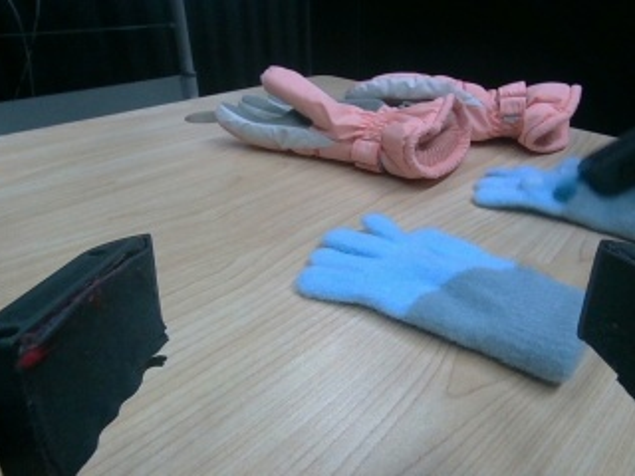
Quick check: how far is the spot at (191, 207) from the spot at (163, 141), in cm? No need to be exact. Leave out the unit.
15
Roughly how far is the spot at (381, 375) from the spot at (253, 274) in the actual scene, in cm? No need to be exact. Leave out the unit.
9
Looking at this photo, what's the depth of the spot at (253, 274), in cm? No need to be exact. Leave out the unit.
23
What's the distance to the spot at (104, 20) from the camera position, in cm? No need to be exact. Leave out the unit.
155
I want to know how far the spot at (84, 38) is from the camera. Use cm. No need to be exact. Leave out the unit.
154
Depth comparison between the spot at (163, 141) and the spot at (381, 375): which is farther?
spot at (163, 141)
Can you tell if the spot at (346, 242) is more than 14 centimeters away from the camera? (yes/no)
yes
